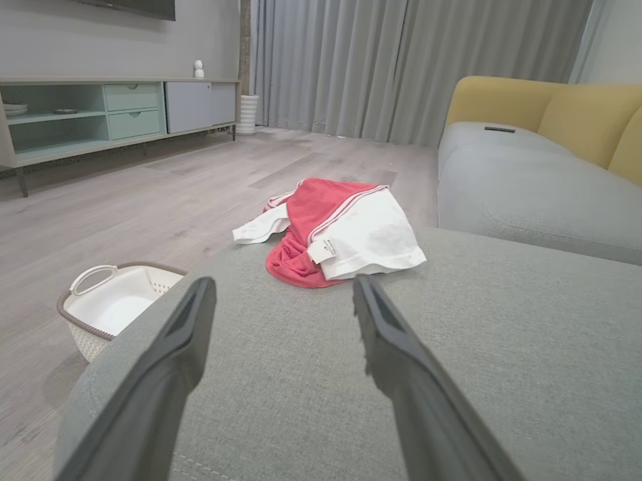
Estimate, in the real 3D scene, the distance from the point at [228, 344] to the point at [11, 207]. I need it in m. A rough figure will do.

I get 1.7 m.

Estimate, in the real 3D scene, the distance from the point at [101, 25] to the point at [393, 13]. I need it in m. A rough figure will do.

I get 2.6 m.

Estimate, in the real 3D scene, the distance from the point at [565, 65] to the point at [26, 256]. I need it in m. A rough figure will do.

I get 4.2 m.

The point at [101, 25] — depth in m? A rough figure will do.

Roughly 2.0 m.

